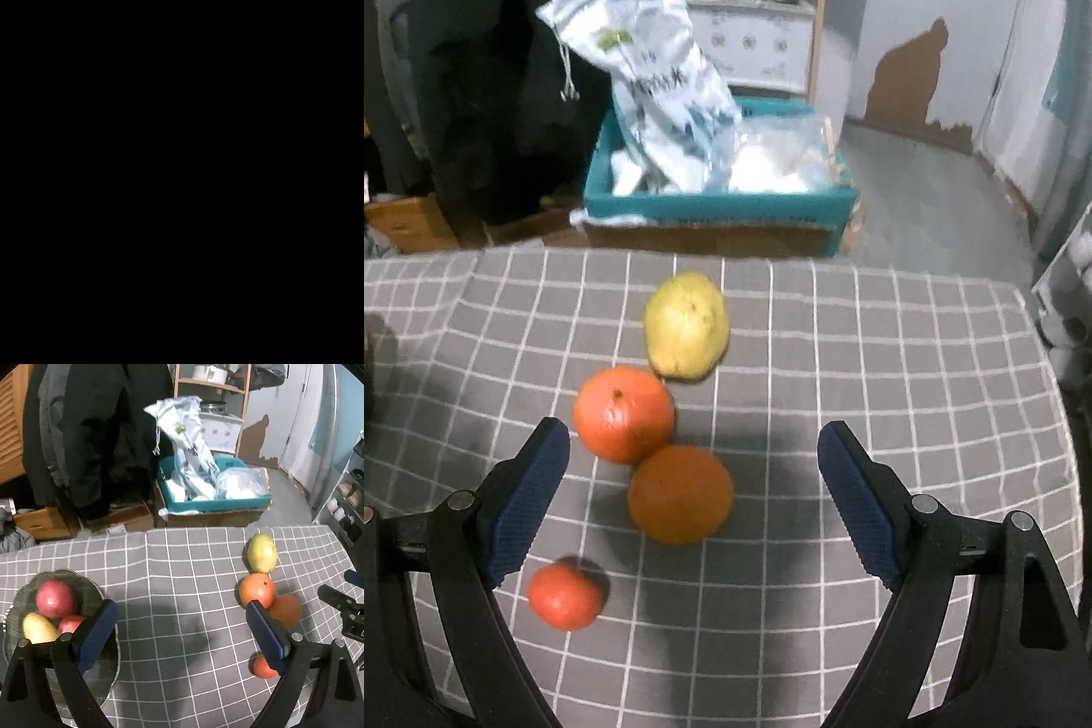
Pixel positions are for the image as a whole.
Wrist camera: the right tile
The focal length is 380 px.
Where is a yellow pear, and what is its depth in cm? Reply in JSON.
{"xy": [688, 323], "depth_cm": 24.6}
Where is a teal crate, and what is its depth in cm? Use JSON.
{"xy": [720, 206], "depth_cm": 44.0}
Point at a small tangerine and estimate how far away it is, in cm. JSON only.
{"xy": [564, 596], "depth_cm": 16.3}
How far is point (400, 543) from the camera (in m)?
0.053
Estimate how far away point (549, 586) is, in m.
0.167
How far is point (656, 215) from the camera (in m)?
0.451
